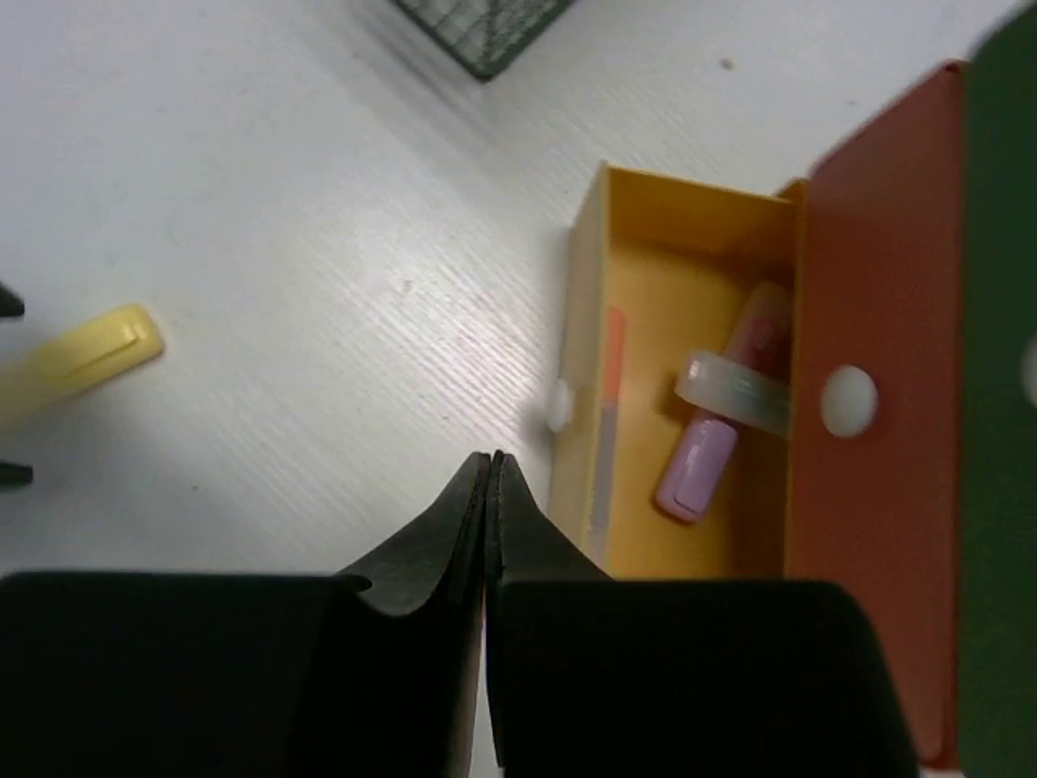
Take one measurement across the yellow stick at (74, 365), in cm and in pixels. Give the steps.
Real size: about 2.3 cm
Endpoints: (60, 335), (85, 390)
Size in the image = sqrt((85 - 60)^2 + (390 - 335)^2) = 60 px
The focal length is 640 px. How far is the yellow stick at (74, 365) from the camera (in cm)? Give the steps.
Depth = focal length * real size / size in the image = 640 * 2.3 / 60 = 24.5 cm
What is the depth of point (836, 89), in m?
0.335
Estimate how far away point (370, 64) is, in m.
0.298
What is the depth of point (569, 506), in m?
0.254
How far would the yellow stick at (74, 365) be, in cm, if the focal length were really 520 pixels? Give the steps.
Depth = focal length * real size / size in the image = 520 * 2.3 / 60 = 19.9 cm
